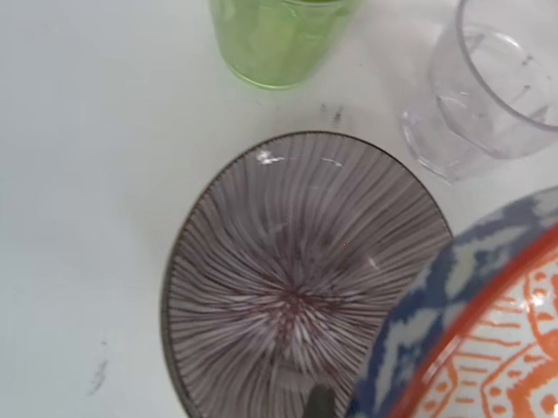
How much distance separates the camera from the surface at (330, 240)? 22.7 cm
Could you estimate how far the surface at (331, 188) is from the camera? 21.5 cm
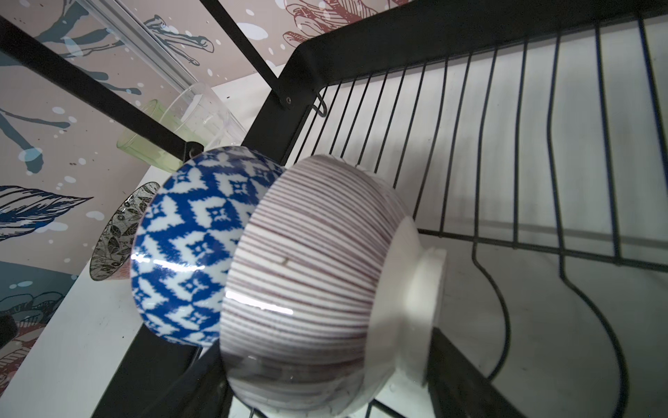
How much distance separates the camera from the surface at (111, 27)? 47.7 cm
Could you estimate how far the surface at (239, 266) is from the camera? 6.9 cm
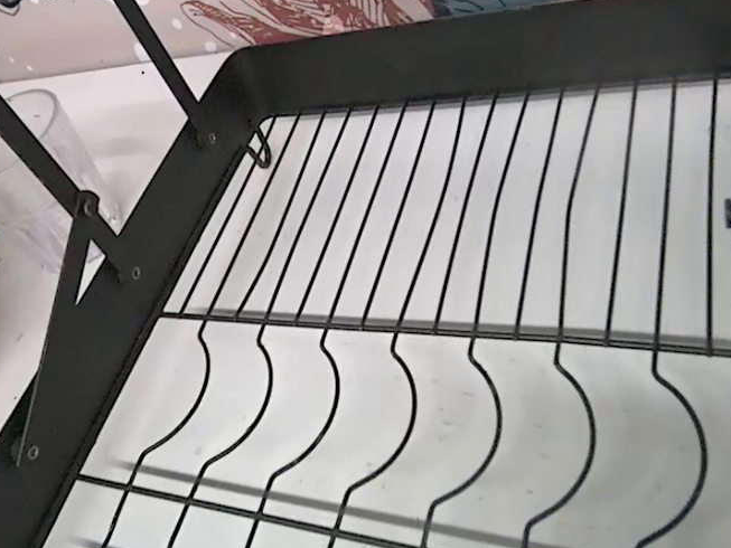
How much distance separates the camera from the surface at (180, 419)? 36.6 cm
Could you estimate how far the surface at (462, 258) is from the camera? 36.4 cm
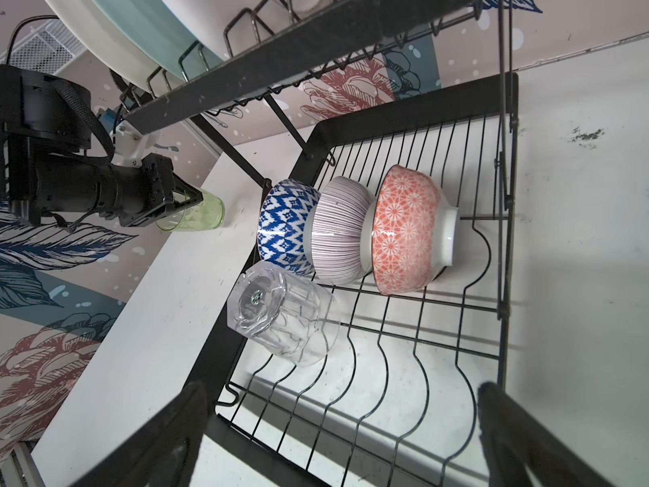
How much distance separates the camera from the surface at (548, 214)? 25.9 cm
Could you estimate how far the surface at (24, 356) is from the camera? 56.2 cm
